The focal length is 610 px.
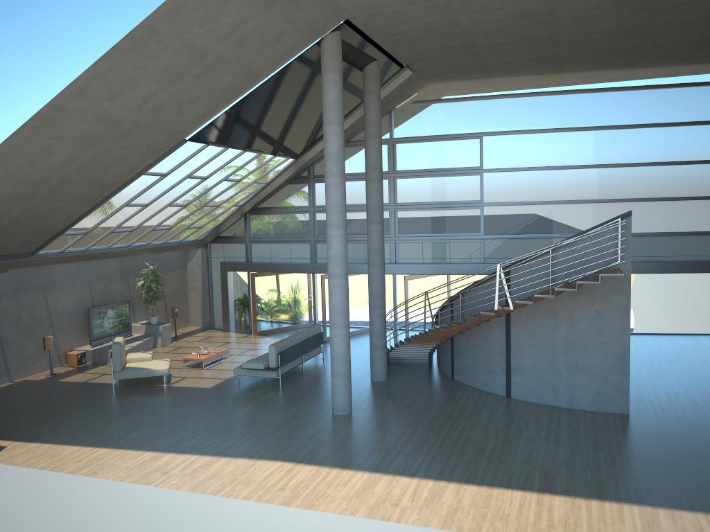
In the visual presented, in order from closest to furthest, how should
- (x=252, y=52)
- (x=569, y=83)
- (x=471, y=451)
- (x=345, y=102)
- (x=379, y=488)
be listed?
1. (x=379, y=488)
2. (x=471, y=451)
3. (x=252, y=52)
4. (x=345, y=102)
5. (x=569, y=83)

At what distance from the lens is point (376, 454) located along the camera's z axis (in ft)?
31.1

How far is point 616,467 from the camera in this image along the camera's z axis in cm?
877

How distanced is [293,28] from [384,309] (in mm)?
6174

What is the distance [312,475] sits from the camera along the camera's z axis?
879 centimetres

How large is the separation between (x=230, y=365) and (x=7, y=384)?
504cm

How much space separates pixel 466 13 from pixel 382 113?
6380 mm

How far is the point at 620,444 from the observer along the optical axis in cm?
962

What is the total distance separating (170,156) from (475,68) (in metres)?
7.50

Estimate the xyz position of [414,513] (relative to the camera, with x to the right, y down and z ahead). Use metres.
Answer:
(0.73, 3.07, 7.61)

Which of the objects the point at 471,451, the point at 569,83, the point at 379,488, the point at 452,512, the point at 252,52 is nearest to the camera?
the point at 452,512

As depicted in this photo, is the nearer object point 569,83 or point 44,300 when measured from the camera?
point 44,300

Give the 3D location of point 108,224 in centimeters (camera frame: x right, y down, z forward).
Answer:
(-567, -96, 1413)

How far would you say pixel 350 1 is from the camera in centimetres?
986

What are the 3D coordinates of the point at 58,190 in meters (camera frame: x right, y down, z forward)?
(-5.45, -1.40, 11.31)

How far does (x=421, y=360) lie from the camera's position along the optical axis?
15.4m

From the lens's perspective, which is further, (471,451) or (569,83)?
(569,83)

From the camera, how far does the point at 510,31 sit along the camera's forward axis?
11.8 m

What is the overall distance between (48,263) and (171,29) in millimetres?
8107

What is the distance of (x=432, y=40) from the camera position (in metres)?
12.3

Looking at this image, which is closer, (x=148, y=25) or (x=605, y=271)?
(x=148, y=25)

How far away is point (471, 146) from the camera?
1646cm

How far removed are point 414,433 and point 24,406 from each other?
316 inches
